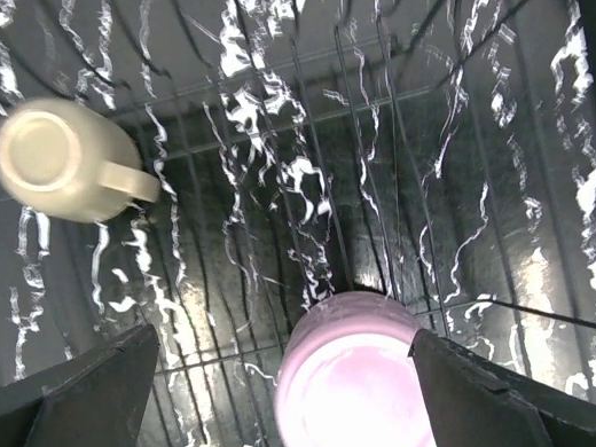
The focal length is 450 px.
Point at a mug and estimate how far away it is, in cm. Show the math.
Position in the image: (65, 162)
Endpoints: (55, 216), (96, 113)
Span in pixels = sqrt((96 - 55)^2 + (216 - 113)^2) = 111 px
Real span ≈ 5.9 cm
Distance from the camera = focal length * real span / span in pixels = 450 * 5.9 / 111 = 23.9 cm
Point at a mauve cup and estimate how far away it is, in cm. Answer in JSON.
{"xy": [351, 410], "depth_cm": 19.8}
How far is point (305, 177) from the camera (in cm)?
29.7
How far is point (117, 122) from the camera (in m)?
0.298
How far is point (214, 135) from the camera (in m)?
0.297
